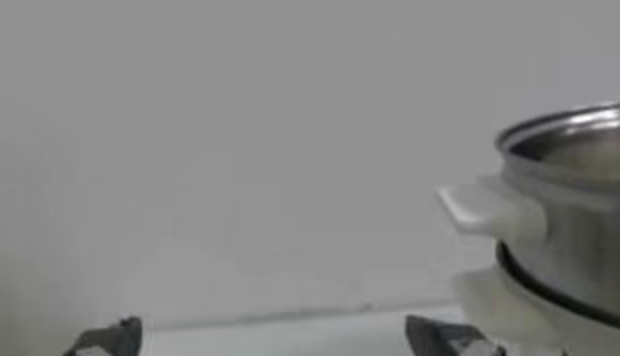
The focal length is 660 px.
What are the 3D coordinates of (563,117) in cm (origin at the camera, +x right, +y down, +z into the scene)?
(17.8, -4.3, 49.2)

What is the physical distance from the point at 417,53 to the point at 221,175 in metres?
0.241

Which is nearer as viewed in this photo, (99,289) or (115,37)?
(115,37)

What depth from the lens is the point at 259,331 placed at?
717mm

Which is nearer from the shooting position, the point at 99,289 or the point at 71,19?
the point at 71,19

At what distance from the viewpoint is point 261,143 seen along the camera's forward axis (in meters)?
0.707

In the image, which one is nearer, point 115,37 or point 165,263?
point 115,37

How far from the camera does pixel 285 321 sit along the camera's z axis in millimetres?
734

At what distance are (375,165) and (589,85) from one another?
0.755ft

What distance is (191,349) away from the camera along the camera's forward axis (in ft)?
2.250

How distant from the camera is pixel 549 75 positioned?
27.66 inches

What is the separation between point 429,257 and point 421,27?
245 millimetres

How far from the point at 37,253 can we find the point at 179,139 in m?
0.215

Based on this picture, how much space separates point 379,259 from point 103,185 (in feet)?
1.034

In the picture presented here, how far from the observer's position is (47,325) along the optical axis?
74.6 cm

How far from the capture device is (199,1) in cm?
67.3

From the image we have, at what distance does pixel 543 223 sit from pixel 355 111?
0.362 meters

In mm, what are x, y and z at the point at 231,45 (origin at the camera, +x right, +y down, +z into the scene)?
(-84, -138, 684)

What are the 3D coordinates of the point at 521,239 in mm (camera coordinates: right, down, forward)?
(113, 33, 373)

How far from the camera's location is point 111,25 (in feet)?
2.214

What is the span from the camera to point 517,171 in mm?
382
